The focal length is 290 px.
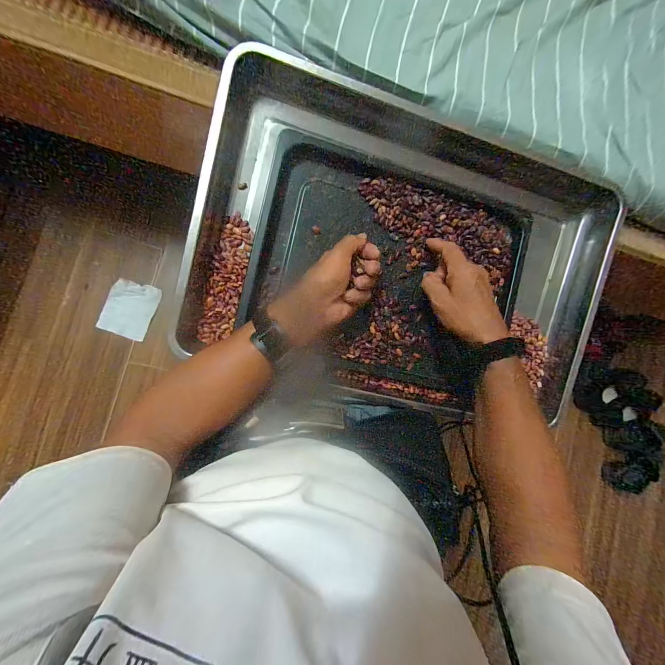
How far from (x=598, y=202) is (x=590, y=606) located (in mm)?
522

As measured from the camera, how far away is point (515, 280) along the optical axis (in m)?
0.438

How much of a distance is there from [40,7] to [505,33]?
1.974ft

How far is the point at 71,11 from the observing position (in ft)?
1.150

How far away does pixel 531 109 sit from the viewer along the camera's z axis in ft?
1.341

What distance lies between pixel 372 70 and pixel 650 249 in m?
0.580

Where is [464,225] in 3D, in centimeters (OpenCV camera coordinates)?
(19.6, -15.9, 42.5)

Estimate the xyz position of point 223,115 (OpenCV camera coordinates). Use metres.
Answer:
(-0.130, -0.257, 0.340)

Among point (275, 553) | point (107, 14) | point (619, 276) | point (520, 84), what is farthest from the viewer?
point (619, 276)

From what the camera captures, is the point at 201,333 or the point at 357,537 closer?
the point at 357,537

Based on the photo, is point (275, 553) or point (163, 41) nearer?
point (275, 553)

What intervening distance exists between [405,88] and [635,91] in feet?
1.313

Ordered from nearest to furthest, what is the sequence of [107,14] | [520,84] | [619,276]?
[107,14] < [520,84] < [619,276]

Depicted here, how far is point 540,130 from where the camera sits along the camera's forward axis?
41.5 centimetres

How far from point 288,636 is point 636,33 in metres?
0.898

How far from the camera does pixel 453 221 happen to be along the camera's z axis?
422 millimetres

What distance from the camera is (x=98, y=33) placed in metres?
0.363

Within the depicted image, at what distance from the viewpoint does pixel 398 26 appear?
1.241ft

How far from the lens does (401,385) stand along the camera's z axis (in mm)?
422

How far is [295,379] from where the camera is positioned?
33.6cm

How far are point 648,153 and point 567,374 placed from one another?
36.9cm

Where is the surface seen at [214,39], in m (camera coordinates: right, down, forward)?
(-0.147, -0.365, 0.357)
